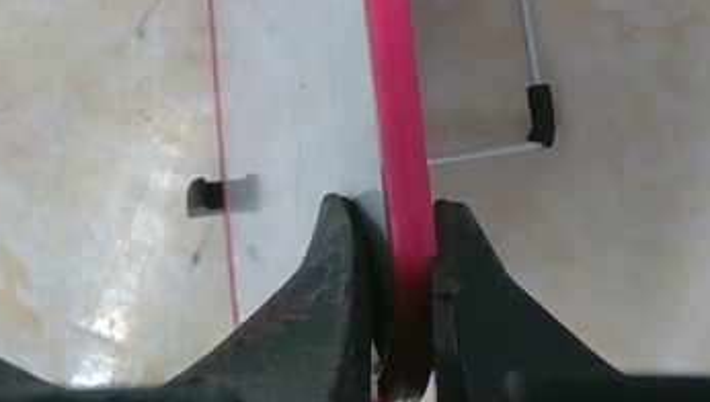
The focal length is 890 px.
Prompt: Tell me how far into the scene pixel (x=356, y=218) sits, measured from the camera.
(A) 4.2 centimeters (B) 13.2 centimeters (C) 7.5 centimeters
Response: (B)

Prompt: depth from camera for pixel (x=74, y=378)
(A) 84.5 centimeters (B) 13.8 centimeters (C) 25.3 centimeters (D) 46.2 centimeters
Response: (D)

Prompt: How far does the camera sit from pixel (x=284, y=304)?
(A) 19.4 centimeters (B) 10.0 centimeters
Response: (B)

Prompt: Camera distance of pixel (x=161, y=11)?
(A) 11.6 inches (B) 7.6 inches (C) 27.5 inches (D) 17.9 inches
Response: (D)

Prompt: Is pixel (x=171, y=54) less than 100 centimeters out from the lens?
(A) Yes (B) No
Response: (A)

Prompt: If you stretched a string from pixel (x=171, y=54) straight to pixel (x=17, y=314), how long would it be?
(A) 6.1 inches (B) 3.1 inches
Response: (A)

